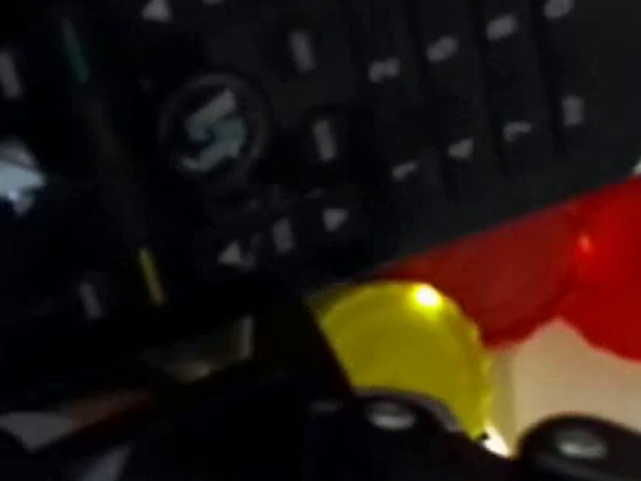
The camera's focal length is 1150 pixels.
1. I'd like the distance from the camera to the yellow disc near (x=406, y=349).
Roughly 17.1 centimeters from the viewpoint.
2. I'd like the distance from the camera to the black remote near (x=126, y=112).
Roughly 13.7 centimeters from the viewpoint.
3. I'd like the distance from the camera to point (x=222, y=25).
Roughly 13.8 centimeters from the viewpoint.
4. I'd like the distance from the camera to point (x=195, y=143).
Roughly 14.2 centimeters from the viewpoint.
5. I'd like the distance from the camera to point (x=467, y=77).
Roughly 15.0 centimeters from the viewpoint.
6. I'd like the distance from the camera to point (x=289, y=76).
Roughly 14.2 centimeters from the viewpoint.
